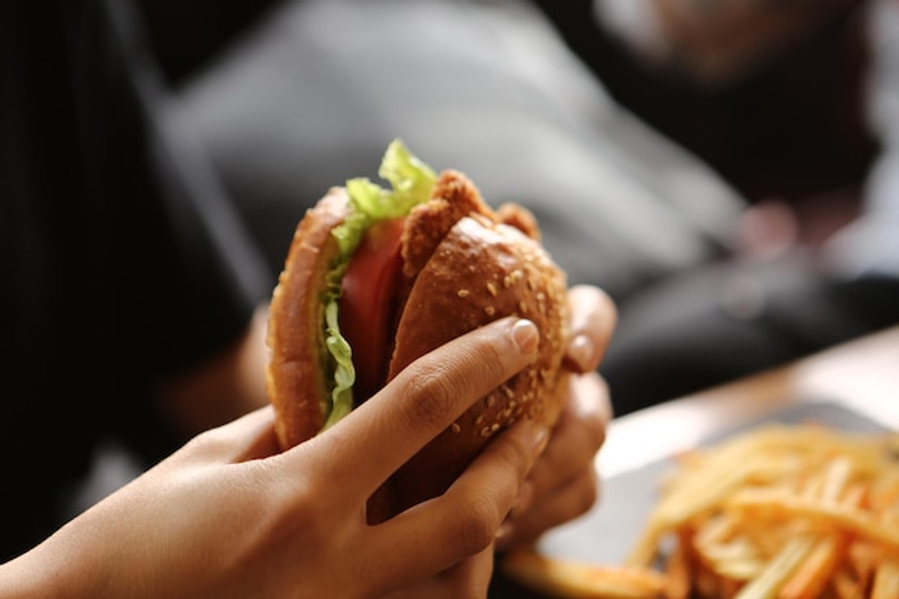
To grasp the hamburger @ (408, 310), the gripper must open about 10.9 centimeters.
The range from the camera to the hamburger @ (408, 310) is 45.5 centimeters.
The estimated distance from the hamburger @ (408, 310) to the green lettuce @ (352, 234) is 3.6 centimeters.
